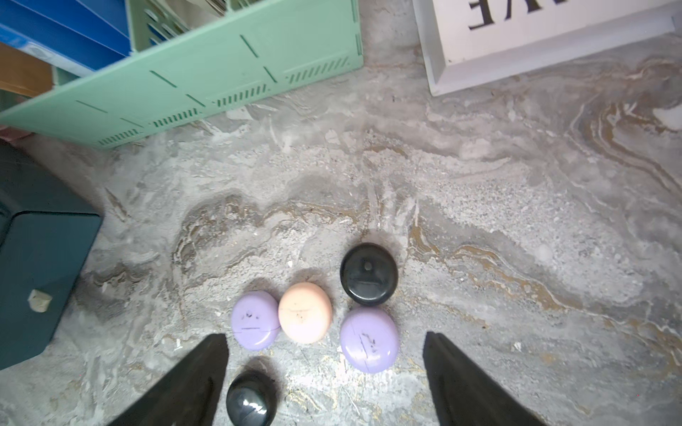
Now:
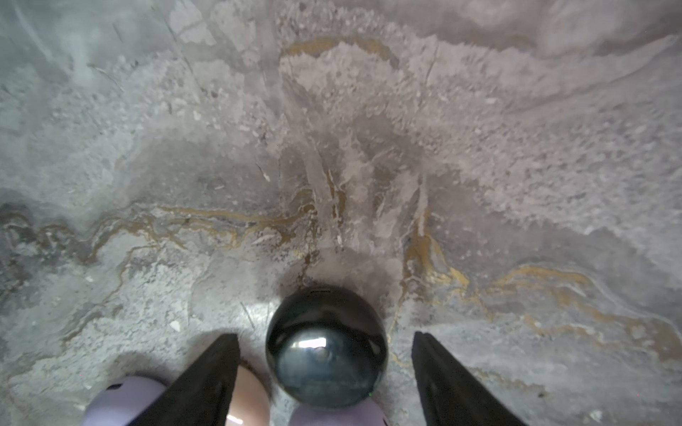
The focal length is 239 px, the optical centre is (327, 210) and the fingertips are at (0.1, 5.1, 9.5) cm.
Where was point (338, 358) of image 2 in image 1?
[375, 270]
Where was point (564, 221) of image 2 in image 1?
[480, 225]
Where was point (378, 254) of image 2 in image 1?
[396, 233]
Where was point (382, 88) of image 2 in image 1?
[401, 165]
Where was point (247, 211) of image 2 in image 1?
[339, 208]
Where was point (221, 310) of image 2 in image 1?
[315, 256]
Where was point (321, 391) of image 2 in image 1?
[365, 287]
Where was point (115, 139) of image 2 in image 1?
[290, 173]
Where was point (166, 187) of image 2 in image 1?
[306, 194]
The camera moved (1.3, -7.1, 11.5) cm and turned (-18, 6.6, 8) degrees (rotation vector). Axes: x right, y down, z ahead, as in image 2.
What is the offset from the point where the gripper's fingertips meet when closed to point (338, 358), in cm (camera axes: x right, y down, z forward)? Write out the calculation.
Match in image 1: (375, 270)
Lens distortion: small
Without the rotation = (375, 270) rotated by (18, -6.6, -8) degrees = (348, 188)
Parallax in y = 188 − 358 = -170 px
Pixels from centre = 188 − 210 = -22 px
Depth = (focal length × move down − pixels from centre × move ahead) / parallax = (239 × (-7.1) − (-22) × 11.5) / (-170) = (-1696.9 − (-253)) / (-170) = -1443.9 / (-170) = 8.5 cm
Right of the camera ≈ 0.4 cm
Down from the camera ≈ 5.0 cm
From the fingertips = (right, down, depth) − fingertips = (0.4, 5.0, 8.5) − (0.1, 5.1, 9.5) = (0.3, -0.1, -1.0) cm
Would the fingertips close on that exact spot? yes
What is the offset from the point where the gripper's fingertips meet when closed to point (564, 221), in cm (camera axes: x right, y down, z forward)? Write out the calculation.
Match in image 1: (480, 225)
Lens distortion: small
Without the rotation = (480, 225) rotated by (18, -6.6, -8) degrees = (445, 131)
Parallax in x = 445 − 564 = -119 px
Pixels from centre = 445 − 327 = 118 px
Depth = (focal length × move right − pixels from centre × move ahead) / parallax = (239 × 1.3 − 118 × 11.5) / (-119) = (310.7 − 1357) / (-119) = -1046.3 / (-119) = 8.8 cm
Right of the camera = (x − centre x) × depth / focal length = (564 − 327) × 8.8 / 239 = 8.7 cm
Down from the camera = (y − centre y) × depth / focal length = (221 − 210) × 8.8 / 239 = 0.4 cm
From the fingertips = (right, down, depth) − fingertips = (8.7, 0.4, 8.8) − (0.1, 5.1, 9.5) = (8.6, -4.7, -0.7) cm
Would the fingertips close on that exact spot? no
